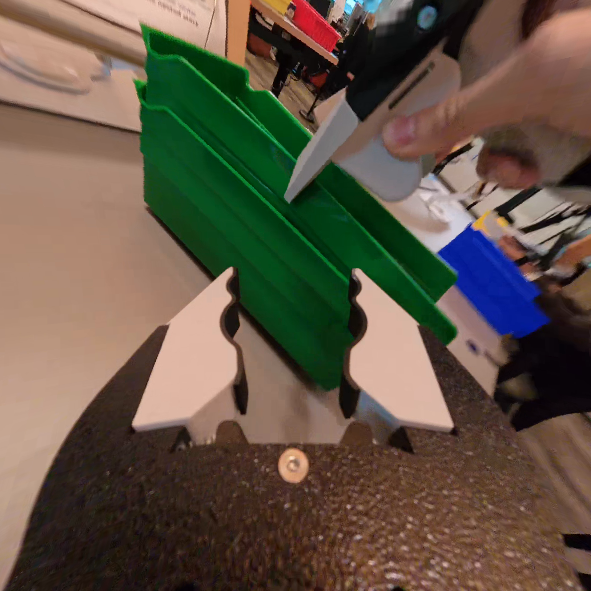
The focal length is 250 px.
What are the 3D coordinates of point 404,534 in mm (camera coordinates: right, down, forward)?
(18, 40, 41)

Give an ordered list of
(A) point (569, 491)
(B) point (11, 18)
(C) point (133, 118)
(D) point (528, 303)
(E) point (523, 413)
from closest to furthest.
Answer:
(B) point (11, 18)
(C) point (133, 118)
(D) point (528, 303)
(E) point (523, 413)
(A) point (569, 491)

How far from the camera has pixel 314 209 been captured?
0.165m

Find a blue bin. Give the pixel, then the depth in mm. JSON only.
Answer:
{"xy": [492, 285], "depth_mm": 610}

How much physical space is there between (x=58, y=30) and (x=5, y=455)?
30.2cm

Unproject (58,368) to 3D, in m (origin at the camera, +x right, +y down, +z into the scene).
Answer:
(-0.149, 0.046, 0.156)

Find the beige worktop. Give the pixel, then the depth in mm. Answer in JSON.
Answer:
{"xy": [64, 255], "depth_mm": 193}

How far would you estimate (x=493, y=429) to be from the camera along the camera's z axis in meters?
0.060

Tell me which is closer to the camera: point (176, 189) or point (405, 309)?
point (405, 309)

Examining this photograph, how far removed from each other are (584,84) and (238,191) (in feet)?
0.545

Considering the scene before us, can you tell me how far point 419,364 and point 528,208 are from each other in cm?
536.7

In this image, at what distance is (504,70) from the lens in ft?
0.291

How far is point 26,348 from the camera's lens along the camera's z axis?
0.502 ft

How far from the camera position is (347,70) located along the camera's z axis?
2.910 meters

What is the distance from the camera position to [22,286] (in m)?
0.169

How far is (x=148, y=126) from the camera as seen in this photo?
0.637ft

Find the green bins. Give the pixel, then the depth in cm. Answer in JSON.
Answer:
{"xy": [243, 205], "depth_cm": 18.1}

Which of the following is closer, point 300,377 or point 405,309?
point 405,309

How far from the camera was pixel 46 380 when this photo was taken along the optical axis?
150 millimetres

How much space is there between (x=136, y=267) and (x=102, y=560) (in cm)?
22.2
